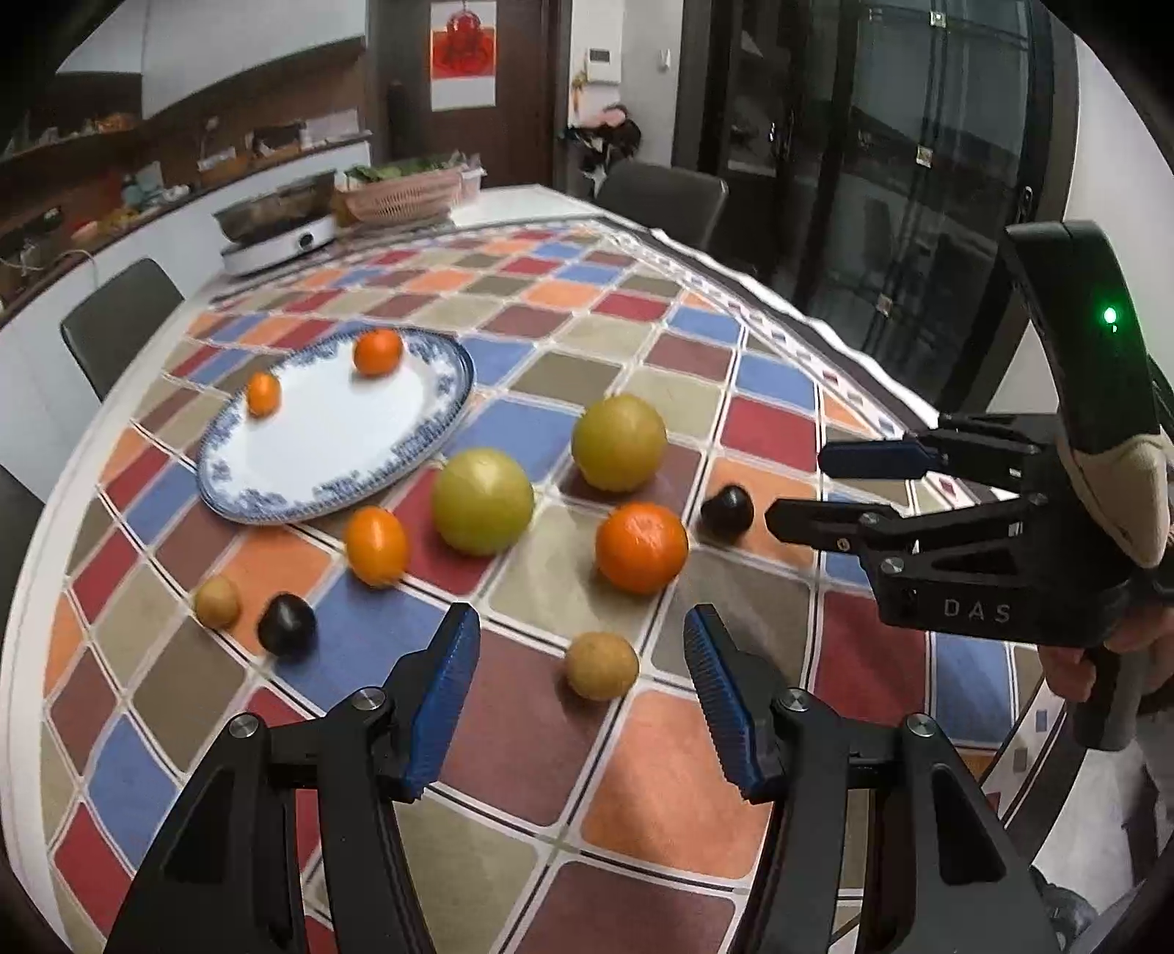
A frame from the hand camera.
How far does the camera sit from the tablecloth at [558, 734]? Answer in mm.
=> approximately 155mm
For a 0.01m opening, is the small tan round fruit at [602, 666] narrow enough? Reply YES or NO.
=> NO
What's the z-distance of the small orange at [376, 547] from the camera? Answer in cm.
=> approximately 18.1cm
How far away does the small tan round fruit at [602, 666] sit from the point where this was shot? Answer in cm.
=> approximately 15.4cm
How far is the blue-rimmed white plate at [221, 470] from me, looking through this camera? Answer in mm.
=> approximately 232mm
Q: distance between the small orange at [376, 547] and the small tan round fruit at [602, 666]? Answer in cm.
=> approximately 10.7cm
